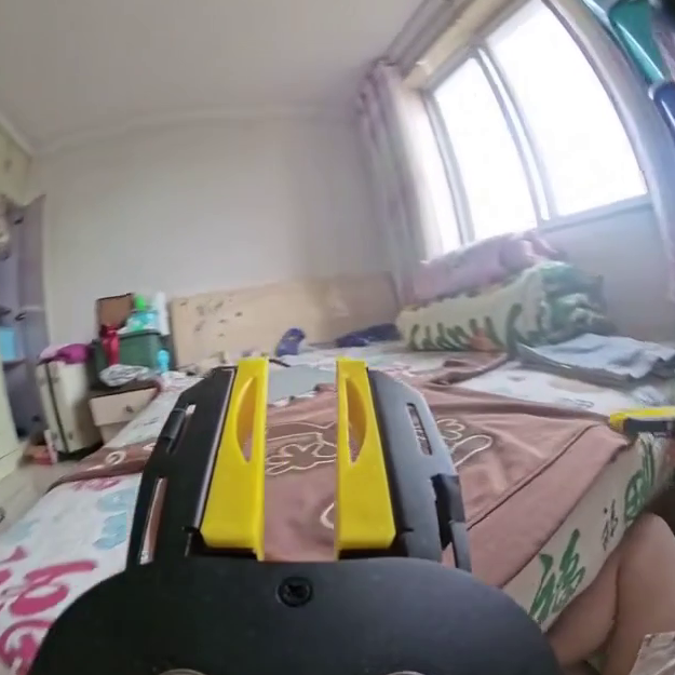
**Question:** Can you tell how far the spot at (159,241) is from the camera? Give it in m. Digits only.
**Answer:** 2.43

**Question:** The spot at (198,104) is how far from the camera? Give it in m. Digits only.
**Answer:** 2.41

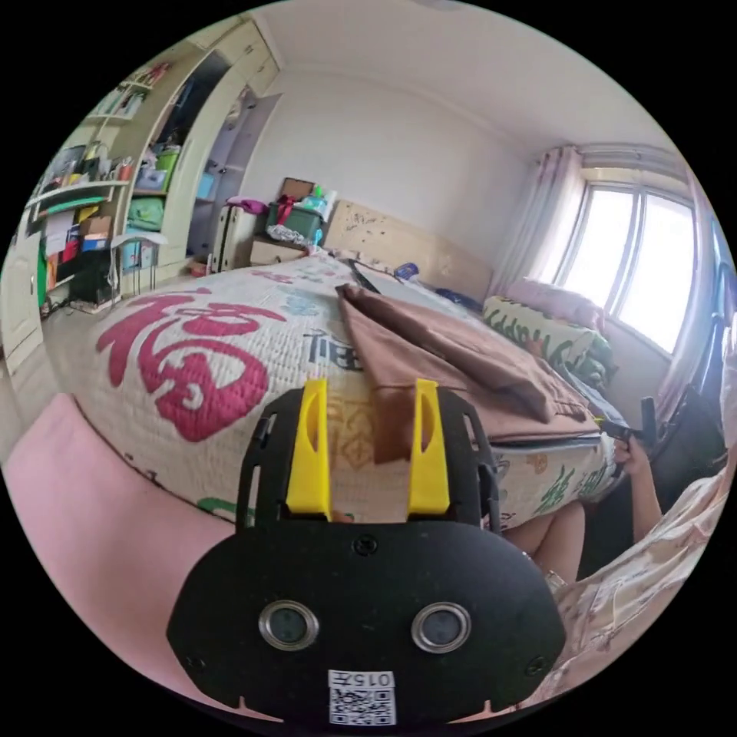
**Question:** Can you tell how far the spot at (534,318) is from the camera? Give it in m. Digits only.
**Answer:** 1.24

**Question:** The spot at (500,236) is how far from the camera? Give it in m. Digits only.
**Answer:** 2.33

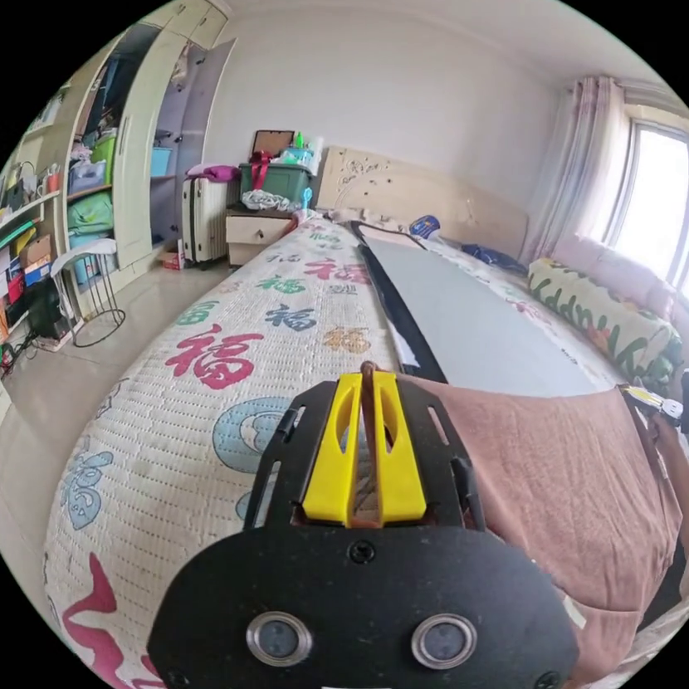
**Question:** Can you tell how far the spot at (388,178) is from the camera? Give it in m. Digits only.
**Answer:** 1.85

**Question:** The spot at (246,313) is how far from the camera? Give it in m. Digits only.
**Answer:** 0.40

